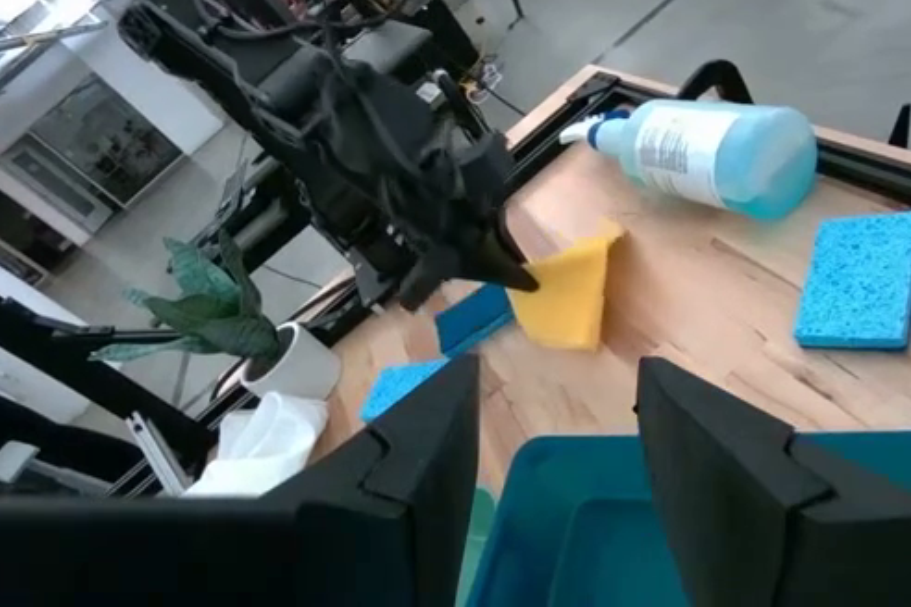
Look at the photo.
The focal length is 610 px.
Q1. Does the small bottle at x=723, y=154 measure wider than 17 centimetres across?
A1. No

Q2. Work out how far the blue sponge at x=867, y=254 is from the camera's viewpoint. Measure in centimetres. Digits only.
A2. 40.0

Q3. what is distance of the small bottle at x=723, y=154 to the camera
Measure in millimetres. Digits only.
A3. 465

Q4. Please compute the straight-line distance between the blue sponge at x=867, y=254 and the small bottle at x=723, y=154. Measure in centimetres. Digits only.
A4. 12.6

